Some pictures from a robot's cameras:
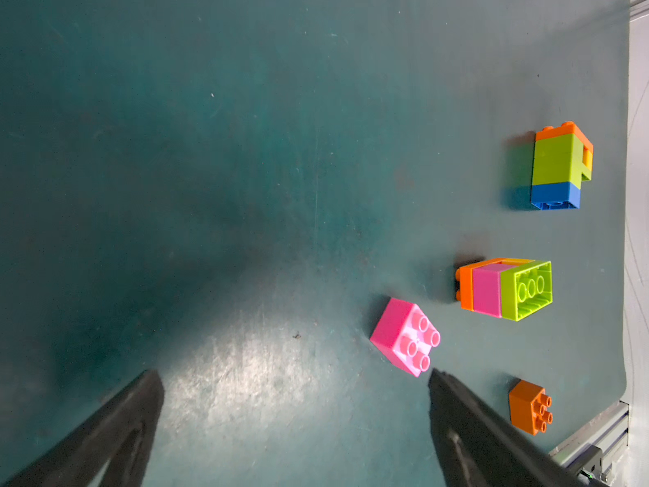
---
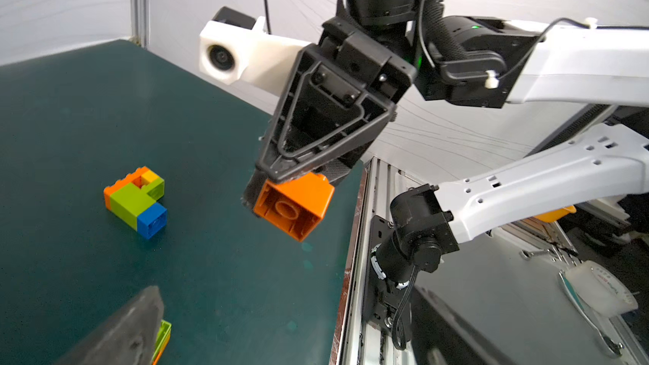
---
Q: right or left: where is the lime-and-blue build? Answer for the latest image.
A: Left.
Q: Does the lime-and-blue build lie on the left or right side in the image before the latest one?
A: Right.
